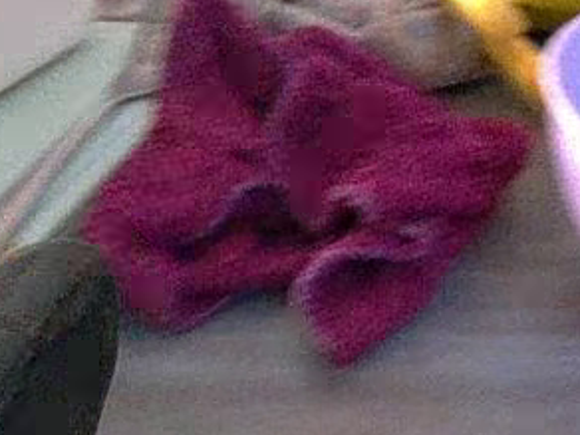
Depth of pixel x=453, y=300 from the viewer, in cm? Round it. 21 cm, roughly.
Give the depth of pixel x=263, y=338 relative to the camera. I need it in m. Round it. It's roughly 0.21 m from the lens.
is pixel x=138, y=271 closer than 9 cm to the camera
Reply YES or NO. NO
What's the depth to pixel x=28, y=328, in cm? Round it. Looks like 8 cm.
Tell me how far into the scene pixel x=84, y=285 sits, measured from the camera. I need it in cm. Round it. It's roughly 9 cm from the lens.
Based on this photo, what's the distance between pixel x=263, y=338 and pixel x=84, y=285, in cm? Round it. The distance is about 12 cm.
